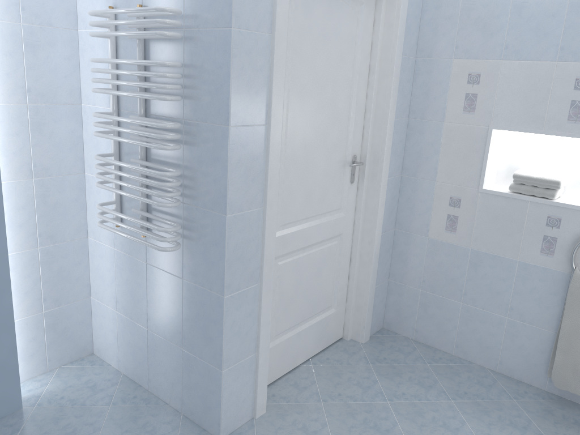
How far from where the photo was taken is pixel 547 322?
2602mm

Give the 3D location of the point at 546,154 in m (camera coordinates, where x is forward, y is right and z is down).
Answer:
(2.65, 1.35, -0.33)

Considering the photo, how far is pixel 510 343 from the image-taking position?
2.74 metres

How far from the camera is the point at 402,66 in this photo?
2708 mm

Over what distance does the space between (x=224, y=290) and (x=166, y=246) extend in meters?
0.37

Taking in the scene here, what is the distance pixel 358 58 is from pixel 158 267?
4.70 feet

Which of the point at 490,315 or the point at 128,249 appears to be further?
the point at 490,315

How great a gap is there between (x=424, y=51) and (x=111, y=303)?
7.02 ft

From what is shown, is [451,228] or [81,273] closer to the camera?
[81,273]

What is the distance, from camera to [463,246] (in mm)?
2819

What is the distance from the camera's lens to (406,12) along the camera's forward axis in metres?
2.58

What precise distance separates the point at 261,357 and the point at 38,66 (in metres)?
1.62

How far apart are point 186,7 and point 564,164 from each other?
2.02m

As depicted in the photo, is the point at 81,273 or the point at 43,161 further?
the point at 81,273

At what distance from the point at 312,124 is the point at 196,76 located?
69 cm

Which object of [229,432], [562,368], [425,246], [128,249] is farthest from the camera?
[425,246]

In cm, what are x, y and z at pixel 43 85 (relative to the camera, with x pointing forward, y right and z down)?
(224, -110, -59)

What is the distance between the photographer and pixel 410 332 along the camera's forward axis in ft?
10.3

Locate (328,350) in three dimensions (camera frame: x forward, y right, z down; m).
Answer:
(2.93, 0.22, 0.78)

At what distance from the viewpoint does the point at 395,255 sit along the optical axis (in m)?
3.10

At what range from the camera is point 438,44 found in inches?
107

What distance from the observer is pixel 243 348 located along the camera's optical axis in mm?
2142

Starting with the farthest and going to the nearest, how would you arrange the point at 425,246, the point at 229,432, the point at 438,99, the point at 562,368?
the point at 425,246, the point at 438,99, the point at 562,368, the point at 229,432
